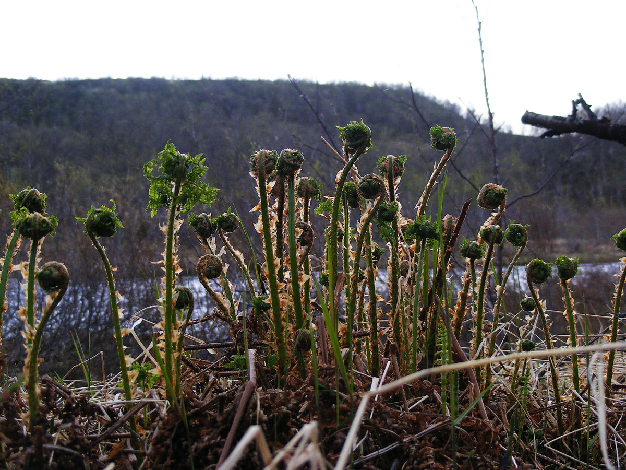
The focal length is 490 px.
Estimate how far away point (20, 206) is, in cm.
43.8
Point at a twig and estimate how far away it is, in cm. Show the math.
Location: (119, 423)
Opposite edges: (88, 448), (149, 400)
Size in pixels = √((149 − 88)² + (448 − 400)²) = 78 px
Real size ≈ 6.6 cm
Depth = focal length × real size / size in pixels = 490 × 6.6 / 78 = 41.5 cm
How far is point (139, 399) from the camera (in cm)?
46.3
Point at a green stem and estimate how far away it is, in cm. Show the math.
Location: (170, 279)
Opposite edges: (170, 401), (183, 166)
Size in pixels = √((183 − 170)² + (401 − 166)²) = 235 px
Real size ≈ 20.6 cm
Depth = focal length × real size / size in pixels = 490 × 20.6 / 235 = 43.0 cm
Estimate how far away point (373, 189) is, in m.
0.50
